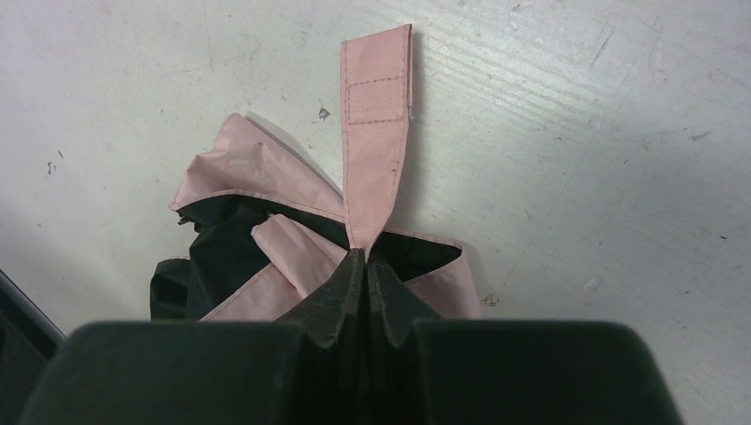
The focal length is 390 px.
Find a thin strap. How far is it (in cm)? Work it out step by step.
Position in the image: (376, 55)
Edges: (376, 34), (376, 238)
Size in pixels = 238 - 34 = 204 px
Actual size ≈ 7.3 cm
Distance from the camera = focal length · actual size / size in pixels = 390 · 7.3 / 204 = 14.0 cm
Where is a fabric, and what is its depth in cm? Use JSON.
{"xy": [277, 223], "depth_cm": 16.1}
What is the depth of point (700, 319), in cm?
11.1
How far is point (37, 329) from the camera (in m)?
0.275
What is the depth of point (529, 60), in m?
0.119
